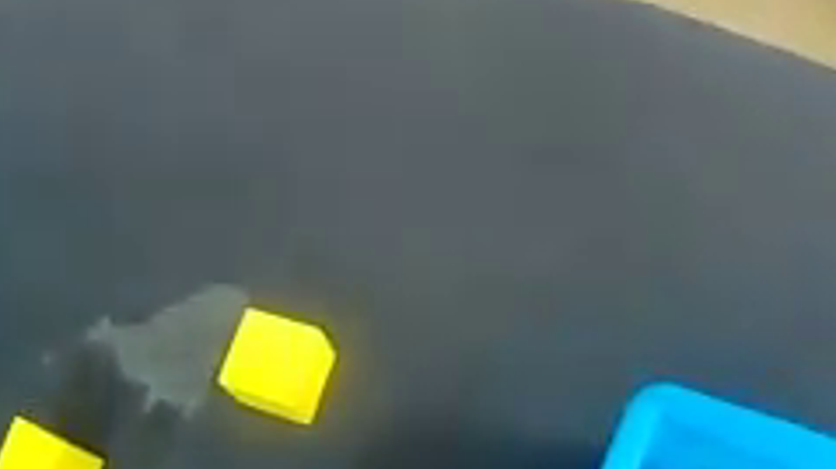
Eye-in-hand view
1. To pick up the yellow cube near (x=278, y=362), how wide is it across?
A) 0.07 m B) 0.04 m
B)
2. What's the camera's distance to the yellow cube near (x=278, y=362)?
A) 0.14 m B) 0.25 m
B)
